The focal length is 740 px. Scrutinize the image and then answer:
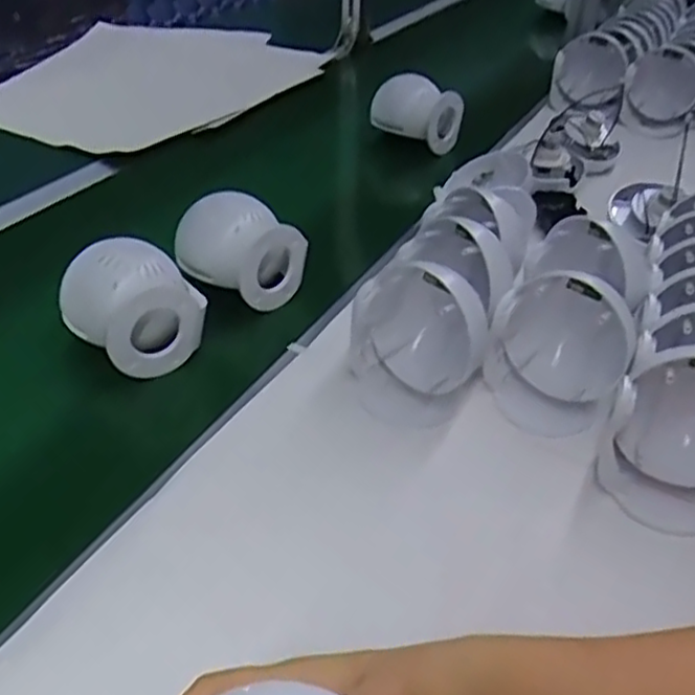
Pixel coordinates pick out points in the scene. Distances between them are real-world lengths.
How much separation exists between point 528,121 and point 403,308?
2.576 ft

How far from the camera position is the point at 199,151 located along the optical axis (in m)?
1.070

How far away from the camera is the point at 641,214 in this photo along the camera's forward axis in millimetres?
856

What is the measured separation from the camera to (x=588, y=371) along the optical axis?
0.614m

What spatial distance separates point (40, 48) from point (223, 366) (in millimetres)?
1892

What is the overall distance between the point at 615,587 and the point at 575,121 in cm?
66.3

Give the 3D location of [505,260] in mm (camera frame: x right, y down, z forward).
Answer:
(137, -76, 642)

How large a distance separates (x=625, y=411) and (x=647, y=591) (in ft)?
0.526

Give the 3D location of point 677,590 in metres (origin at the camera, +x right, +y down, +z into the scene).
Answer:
(0.257, 0.190, 0.574)

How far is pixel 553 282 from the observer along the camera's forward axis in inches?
23.41

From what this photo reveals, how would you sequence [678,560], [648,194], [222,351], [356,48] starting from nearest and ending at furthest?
[678,560] < [222,351] < [648,194] < [356,48]

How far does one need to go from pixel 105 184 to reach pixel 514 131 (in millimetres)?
732

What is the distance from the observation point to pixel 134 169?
1.012m

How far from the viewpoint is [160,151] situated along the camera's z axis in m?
1.028

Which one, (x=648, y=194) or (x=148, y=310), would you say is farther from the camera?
(x=648, y=194)

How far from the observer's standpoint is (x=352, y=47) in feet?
4.668

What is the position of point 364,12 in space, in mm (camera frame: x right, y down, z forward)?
(32, -623, 1368)

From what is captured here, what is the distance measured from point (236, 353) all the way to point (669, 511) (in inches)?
16.75

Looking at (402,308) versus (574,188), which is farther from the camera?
(574,188)

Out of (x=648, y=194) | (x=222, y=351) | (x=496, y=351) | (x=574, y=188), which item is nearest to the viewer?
(x=496, y=351)

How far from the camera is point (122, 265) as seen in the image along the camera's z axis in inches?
24.73

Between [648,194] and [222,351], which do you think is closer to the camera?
[222,351]

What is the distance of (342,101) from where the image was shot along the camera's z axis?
4.898 feet
